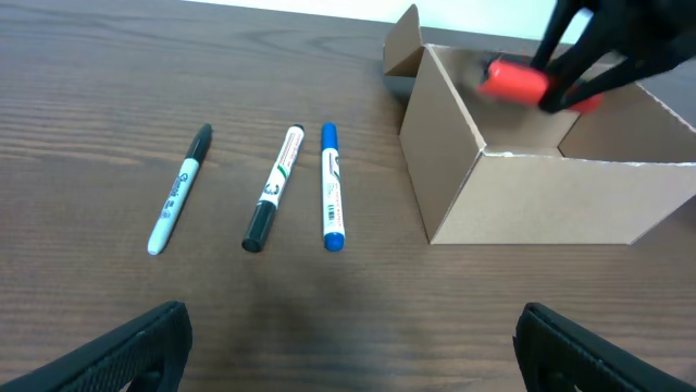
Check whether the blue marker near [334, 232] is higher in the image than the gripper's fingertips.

Yes.

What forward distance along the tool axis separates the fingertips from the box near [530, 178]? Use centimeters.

13.6 cm more.

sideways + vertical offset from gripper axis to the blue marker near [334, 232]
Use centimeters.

Move 1.1 cm to the left and 6.4 cm down.

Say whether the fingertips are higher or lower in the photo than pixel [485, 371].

In the photo, the fingertips appear higher than pixel [485, 371].

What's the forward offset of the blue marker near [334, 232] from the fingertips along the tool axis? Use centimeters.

It's 14.8 cm.

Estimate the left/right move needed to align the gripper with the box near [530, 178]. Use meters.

Estimate: 0.115 m to the right.

